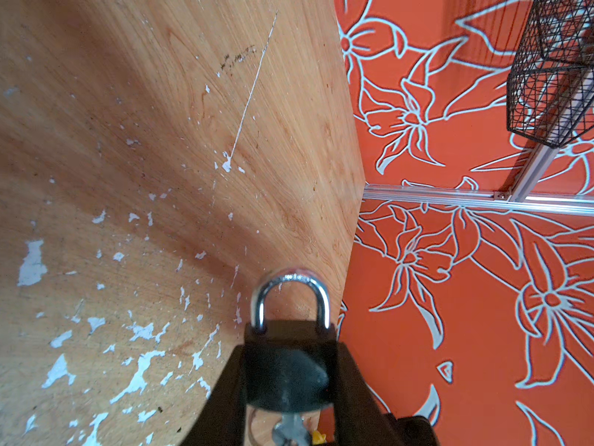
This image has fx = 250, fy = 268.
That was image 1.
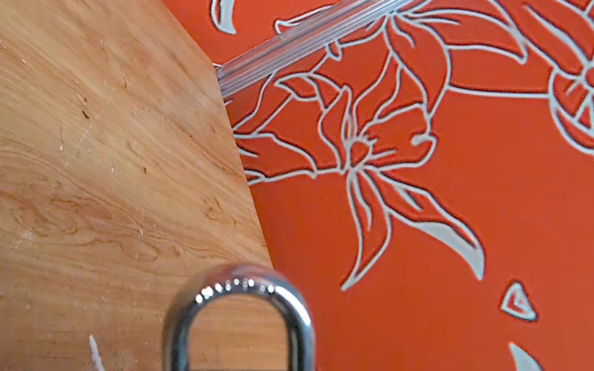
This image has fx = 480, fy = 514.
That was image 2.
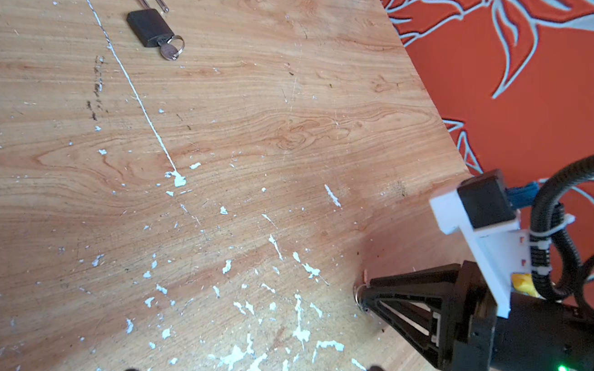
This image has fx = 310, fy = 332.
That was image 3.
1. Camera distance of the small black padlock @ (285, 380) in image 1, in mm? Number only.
79
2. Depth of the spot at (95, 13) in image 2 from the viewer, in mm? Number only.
379
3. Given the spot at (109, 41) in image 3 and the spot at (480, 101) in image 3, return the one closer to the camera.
spot at (109, 41) in image 3
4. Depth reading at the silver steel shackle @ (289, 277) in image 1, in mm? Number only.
81
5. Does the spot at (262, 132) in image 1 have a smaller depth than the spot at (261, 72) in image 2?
yep
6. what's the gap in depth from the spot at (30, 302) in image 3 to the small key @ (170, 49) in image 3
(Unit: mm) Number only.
128
